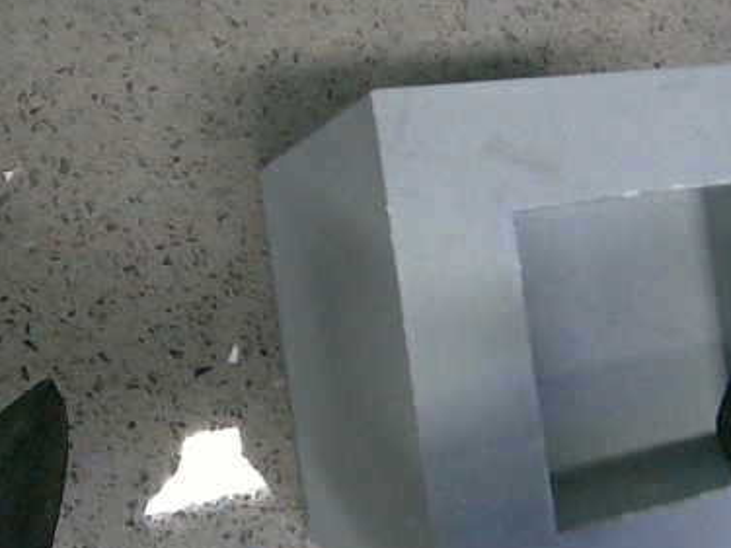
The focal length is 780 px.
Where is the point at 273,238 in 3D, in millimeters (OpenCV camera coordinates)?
(-22, -8, 181)

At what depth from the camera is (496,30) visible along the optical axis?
0.699 ft

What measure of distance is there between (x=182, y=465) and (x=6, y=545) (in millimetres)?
99

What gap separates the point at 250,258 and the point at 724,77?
107mm

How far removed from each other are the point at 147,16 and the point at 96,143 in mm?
33

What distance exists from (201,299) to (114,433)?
0.120 feet

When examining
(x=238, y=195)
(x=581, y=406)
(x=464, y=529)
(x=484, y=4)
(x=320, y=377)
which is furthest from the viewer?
(x=484, y=4)

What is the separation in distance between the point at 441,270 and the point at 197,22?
10.4cm

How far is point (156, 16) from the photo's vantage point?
0.181 metres

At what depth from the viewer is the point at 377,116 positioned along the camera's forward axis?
0.115m

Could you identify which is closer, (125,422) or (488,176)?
(488,176)

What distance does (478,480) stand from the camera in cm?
11.7

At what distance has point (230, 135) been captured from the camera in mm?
186

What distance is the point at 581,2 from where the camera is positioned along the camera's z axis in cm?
22.3

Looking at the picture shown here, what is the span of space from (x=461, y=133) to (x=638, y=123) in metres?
0.032

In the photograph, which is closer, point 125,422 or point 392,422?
point 392,422

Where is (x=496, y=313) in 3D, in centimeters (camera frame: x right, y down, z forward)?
(2.0, 0.6, 12.0)

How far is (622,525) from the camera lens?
4.93 inches

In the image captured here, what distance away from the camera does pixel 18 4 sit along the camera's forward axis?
0.557 ft

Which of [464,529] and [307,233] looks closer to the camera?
[464,529]

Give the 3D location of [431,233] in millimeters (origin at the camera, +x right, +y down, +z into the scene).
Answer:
(10, -6, 117)

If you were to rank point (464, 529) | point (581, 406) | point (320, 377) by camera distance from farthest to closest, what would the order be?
point (320, 377), point (581, 406), point (464, 529)

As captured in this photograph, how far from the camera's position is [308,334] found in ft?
0.540
